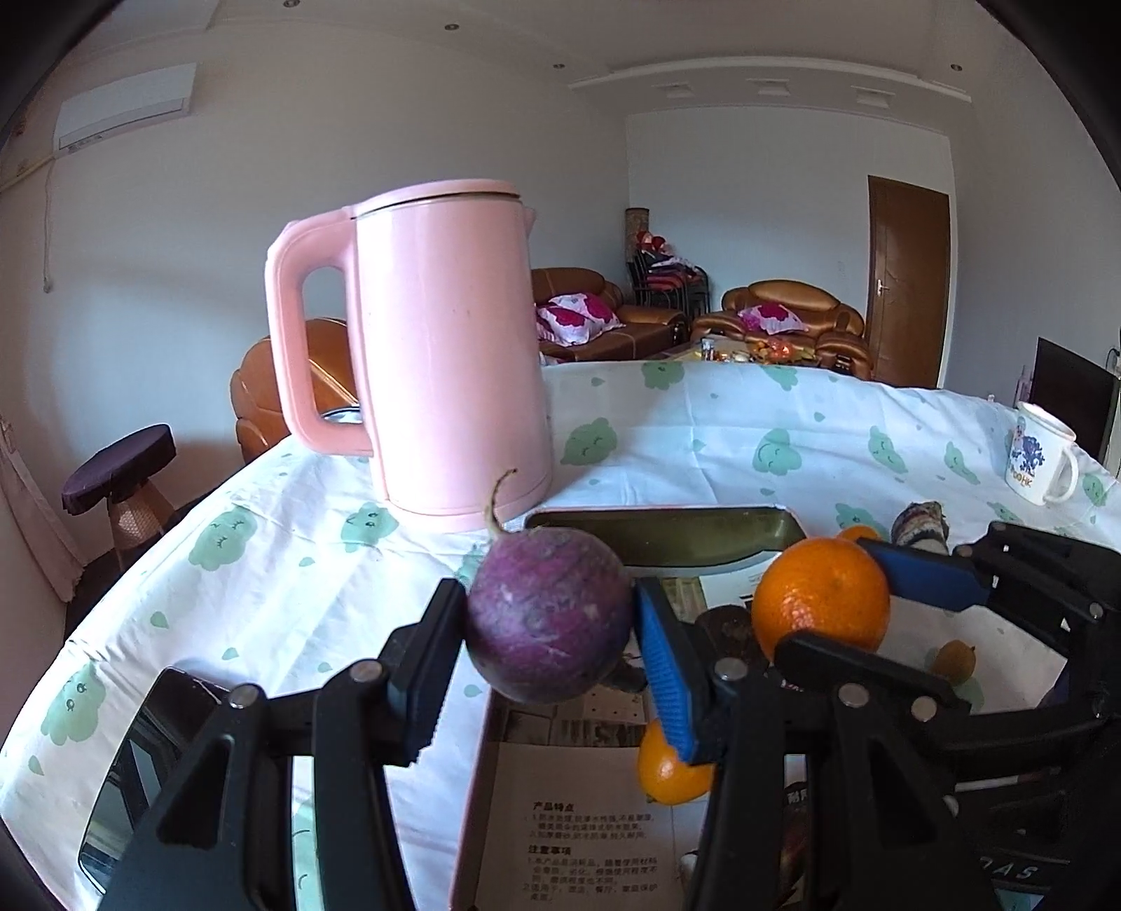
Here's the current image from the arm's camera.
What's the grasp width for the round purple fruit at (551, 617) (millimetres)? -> Roughly 42 millimetres.
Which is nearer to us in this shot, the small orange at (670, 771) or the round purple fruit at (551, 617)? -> Closer: the round purple fruit
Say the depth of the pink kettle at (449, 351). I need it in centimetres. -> Its depth is about 24.4 centimetres.
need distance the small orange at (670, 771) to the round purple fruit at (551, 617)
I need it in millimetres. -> Looks like 80 millimetres.
